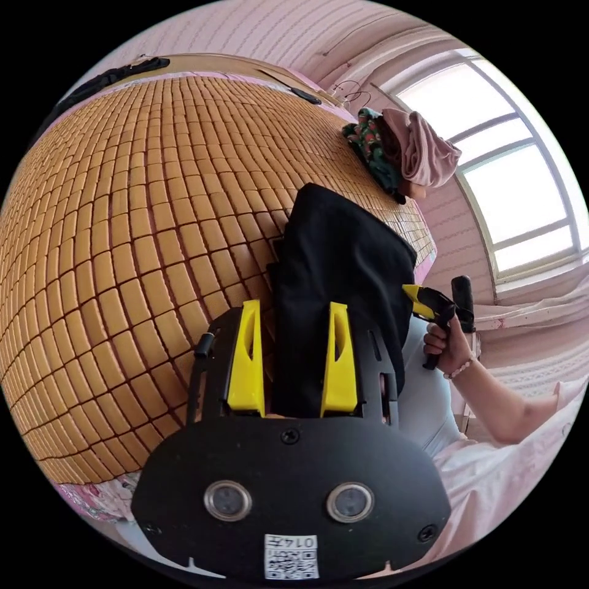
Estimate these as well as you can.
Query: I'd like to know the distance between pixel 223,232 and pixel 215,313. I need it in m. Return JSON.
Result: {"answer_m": 0.095}
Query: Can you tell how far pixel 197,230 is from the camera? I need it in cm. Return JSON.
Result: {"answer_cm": 16.8}
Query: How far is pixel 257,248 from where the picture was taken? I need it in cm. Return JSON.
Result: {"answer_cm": 20.3}
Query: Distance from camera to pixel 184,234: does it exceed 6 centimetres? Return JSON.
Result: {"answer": true}
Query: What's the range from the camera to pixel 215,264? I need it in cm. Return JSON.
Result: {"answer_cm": 17.2}
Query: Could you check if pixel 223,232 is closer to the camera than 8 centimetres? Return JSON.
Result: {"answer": false}
